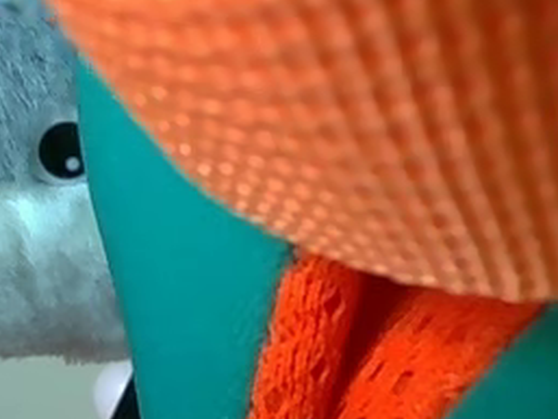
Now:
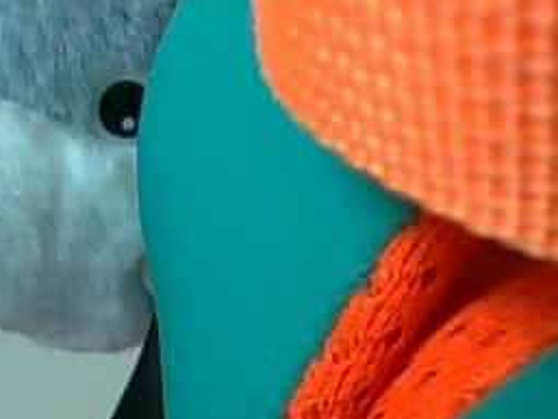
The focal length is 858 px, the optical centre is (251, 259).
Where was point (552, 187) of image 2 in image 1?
moved
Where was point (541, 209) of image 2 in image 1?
moved
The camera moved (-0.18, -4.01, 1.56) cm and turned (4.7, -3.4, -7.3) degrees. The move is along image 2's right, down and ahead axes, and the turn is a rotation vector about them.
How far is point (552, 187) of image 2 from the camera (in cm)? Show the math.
Match in image 1: it moved, so can't triangulate
Depth ≈ 5.0 cm
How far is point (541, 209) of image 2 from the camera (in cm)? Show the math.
Match in image 1: it moved, so can't triangulate
Depth ≈ 5.0 cm
